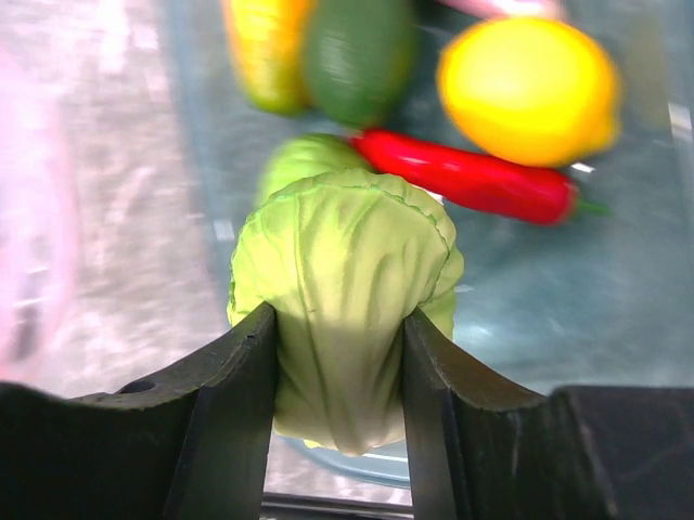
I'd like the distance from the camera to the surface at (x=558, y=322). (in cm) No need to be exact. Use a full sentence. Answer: The depth of the surface at (x=558, y=322) is 26 cm.
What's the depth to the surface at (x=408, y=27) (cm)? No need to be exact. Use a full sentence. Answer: The camera is separated from the surface at (x=408, y=27) by 22 cm.
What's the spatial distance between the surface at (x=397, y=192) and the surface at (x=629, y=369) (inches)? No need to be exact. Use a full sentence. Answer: The surface at (x=629, y=369) lies at a distance from the surface at (x=397, y=192) of about 8 in.
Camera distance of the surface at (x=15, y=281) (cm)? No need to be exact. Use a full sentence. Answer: The distance from the camera to the surface at (x=15, y=281) is 51 cm.
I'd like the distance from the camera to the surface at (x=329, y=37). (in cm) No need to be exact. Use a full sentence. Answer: The surface at (x=329, y=37) has a depth from the camera of 22 cm.
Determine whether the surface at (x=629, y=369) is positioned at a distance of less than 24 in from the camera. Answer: Yes.
